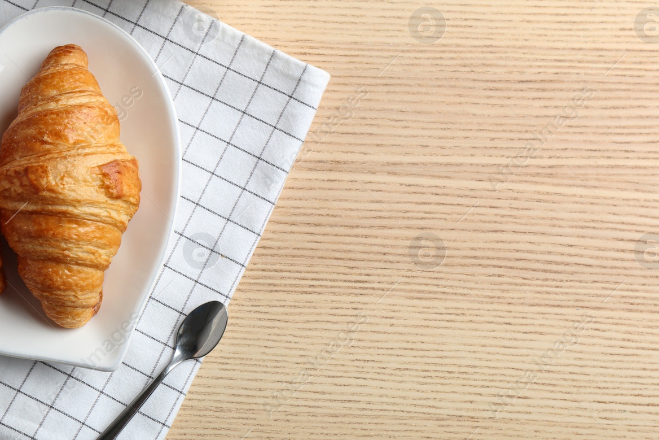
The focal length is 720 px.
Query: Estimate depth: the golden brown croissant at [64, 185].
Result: 0.356 m.
